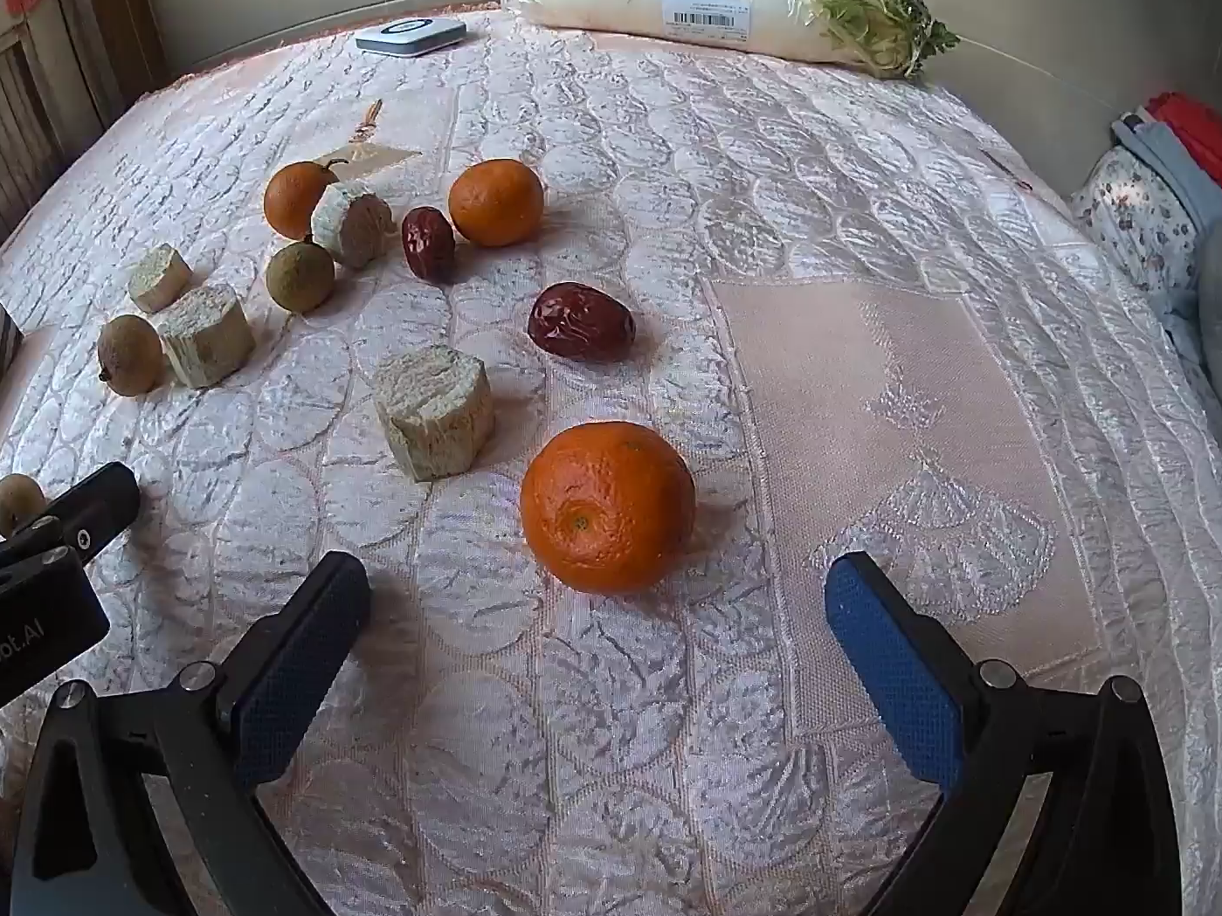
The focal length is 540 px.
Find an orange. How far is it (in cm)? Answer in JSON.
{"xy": [608, 506], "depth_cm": 9.2}
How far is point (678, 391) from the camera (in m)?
0.140
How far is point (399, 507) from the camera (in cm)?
12.1
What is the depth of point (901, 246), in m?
0.181
